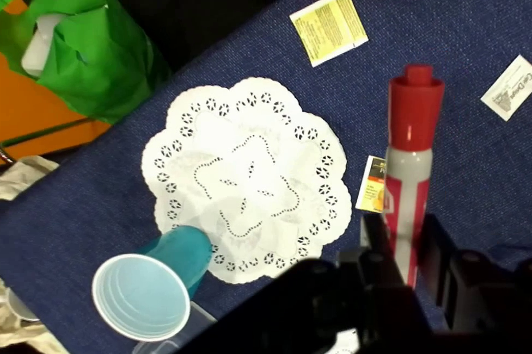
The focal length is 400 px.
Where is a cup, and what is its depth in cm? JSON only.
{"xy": [147, 280], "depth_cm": 40.9}
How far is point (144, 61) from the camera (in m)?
1.008
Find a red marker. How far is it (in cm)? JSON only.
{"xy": [416, 90], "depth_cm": 12.9}
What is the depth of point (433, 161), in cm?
44.8
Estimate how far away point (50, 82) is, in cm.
91.7
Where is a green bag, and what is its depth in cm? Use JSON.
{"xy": [106, 69], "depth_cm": 91.9}
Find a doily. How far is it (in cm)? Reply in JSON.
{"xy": [244, 161], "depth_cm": 45.6}
